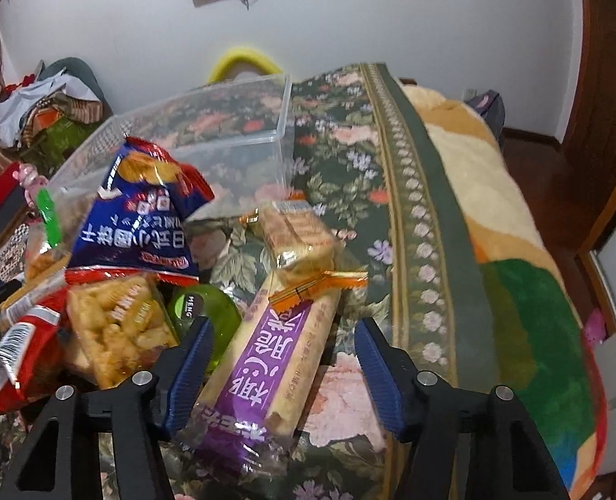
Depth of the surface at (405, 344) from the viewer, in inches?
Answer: I'd say 5.7 inches.
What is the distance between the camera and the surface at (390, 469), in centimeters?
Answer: 9.5 centimeters.
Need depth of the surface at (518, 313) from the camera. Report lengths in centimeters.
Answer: Maybe 14.1 centimeters.
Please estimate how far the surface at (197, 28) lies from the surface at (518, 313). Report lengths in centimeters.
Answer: That's roughly 158.4 centimeters.
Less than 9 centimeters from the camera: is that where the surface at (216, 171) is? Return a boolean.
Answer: false
